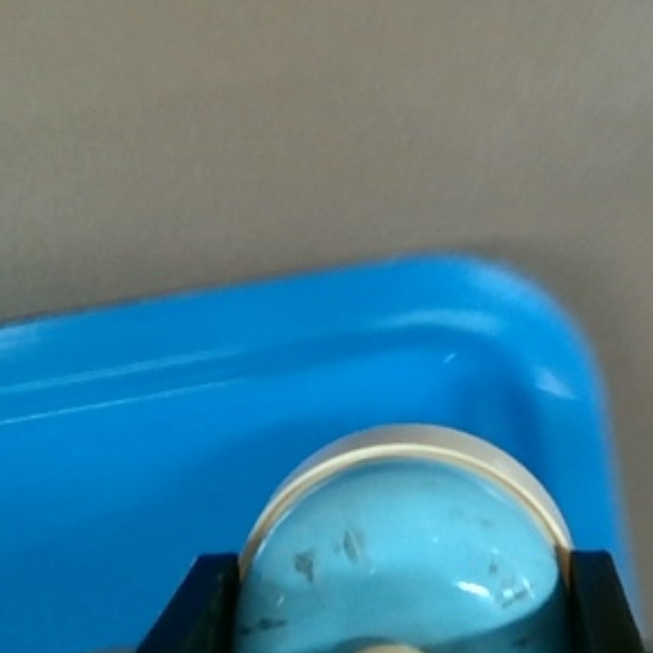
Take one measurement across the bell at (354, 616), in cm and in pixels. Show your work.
Actual size ≈ 5.4 cm
Edge pixels: (235, 616), (571, 616)
Size in the image = 571 − 235 = 336 px
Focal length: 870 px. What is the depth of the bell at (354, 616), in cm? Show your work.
Distance = focal length × actual size ÷ size in the image = 870 × 5.4 ÷ 336 = 14.0 cm
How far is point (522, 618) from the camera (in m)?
0.134
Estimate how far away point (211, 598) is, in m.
0.139
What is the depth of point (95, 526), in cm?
20.8
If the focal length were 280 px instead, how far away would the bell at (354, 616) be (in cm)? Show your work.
Distance = focal length × actual size ÷ size in the image = 280 × 5.4 ÷ 336 = 4.5 cm
